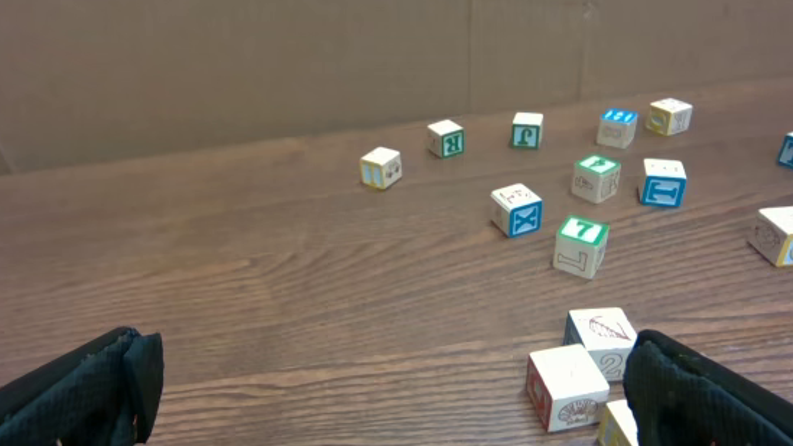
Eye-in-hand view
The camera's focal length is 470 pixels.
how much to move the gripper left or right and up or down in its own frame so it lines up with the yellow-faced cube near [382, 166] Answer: Right 0.6 cm, down 11.0 cm.
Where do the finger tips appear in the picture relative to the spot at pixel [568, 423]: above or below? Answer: Above.
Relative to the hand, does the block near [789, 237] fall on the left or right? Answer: Right.
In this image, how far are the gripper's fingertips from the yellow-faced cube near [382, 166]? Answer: 37.1 cm.
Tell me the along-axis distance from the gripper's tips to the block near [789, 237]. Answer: 20.0 cm.
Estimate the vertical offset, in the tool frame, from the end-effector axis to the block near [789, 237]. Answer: Down 9.5 cm.
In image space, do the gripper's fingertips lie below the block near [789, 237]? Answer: Yes.
